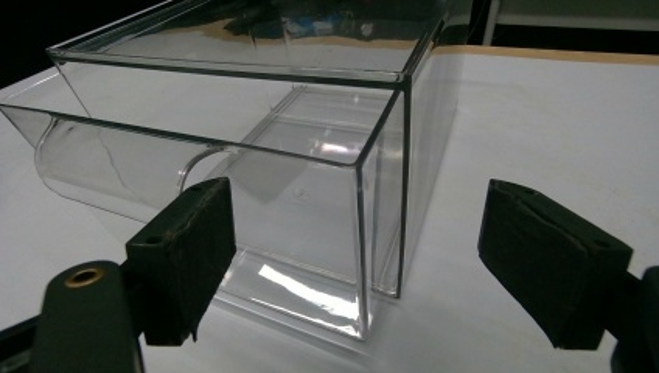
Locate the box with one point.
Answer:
[311, 146]

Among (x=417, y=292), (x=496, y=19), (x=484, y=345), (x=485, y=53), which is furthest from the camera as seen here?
(x=496, y=19)

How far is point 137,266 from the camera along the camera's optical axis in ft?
0.216

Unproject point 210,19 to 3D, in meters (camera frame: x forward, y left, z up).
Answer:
(0.207, 0.072, 0.104)

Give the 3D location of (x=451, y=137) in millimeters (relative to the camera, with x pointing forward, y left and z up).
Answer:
(252, -92, 37)

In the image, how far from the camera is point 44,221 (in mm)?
233

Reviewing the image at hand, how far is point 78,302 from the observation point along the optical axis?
55 millimetres

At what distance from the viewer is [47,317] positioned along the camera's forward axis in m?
0.053

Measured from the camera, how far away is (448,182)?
217 millimetres

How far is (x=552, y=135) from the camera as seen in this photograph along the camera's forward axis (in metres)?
0.241

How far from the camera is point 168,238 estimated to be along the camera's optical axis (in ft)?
0.218

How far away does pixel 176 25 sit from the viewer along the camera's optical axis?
0.184m

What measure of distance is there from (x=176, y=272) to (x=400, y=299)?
0.120 meters

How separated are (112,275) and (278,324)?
4.32 inches

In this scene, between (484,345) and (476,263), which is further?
(476,263)

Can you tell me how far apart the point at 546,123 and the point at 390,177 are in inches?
8.54

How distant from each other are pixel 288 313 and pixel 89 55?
0.456 feet

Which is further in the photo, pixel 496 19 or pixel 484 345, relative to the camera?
pixel 496 19
